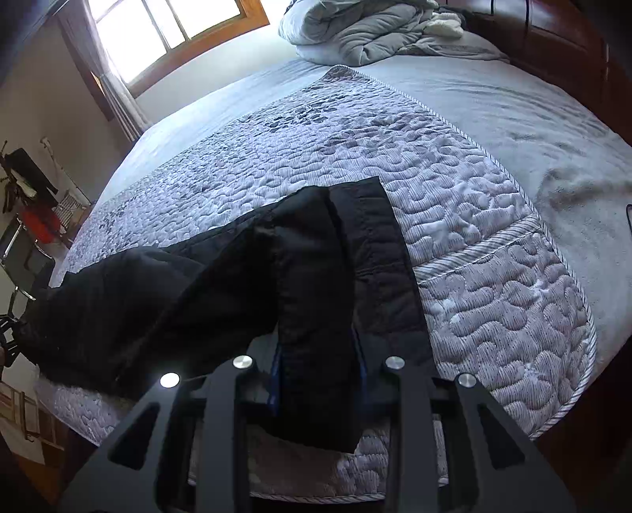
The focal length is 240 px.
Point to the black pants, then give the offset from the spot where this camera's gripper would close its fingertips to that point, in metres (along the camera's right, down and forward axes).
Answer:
[221, 287], offset (-0.066, -0.018, 0.025)

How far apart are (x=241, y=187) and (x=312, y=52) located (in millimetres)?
901

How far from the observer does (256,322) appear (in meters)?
0.159

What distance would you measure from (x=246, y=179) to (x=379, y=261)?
0.821 ft

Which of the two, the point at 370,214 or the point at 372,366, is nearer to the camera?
the point at 372,366

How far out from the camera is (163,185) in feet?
1.607

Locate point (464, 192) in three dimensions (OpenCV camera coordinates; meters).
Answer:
(0.144, -0.066, 0.202)

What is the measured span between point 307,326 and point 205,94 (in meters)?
2.154

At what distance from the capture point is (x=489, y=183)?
196 mm

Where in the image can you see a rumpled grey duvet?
(367,31)

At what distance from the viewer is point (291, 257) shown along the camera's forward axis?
12.1 cm

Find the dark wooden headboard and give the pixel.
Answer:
(560, 40)

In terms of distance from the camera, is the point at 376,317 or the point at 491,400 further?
the point at 376,317

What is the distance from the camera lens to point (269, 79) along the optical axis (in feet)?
2.853

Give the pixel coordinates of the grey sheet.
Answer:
[513,103]

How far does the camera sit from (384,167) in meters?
0.256

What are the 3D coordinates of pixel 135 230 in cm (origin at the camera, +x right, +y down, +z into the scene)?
(-37.5, -6.2, 39.4)

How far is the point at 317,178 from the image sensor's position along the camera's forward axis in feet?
0.914

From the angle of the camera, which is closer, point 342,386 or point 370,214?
point 342,386

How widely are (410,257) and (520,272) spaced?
0.329ft

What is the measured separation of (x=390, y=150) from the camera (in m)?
0.274

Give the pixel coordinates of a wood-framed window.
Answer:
(170,28)
